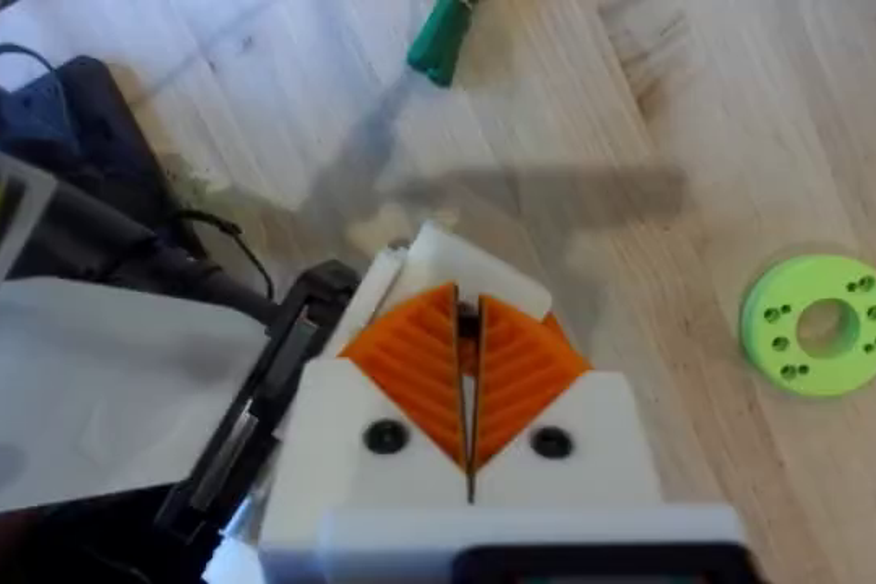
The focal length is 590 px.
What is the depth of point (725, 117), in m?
0.360
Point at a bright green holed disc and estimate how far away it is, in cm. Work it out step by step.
Location: (826, 372)
Opposite edges: (820, 255), (820, 396)
Apparent size = 396 - 255 = 141 px
Actual size: about 8.8 cm
Distance = focal length * actual size / apparent size = 590 * 8.8 / 141 = 36.8 cm
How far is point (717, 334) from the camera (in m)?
0.381
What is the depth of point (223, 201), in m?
0.383
